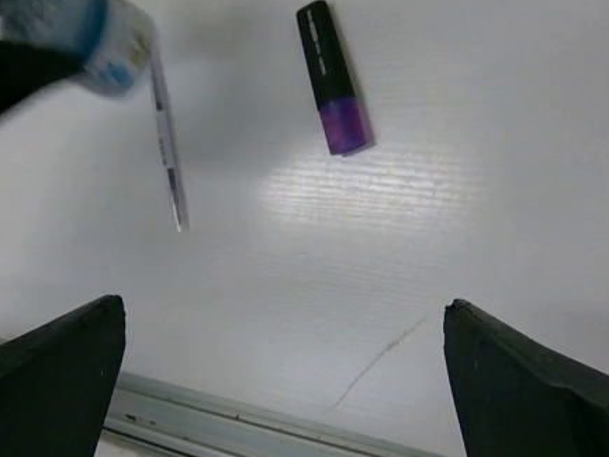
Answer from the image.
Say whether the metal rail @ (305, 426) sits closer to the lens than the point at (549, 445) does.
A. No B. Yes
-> A.
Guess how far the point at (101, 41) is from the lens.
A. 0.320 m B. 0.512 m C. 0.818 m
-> A.
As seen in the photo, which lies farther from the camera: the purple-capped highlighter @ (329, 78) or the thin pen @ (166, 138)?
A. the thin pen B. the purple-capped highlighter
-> A.
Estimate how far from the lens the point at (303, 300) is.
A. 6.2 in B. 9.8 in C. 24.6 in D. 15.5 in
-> D.
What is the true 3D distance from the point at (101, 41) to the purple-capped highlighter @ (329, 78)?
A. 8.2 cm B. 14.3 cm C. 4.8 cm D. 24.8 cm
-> B.
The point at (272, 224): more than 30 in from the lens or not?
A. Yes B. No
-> B.
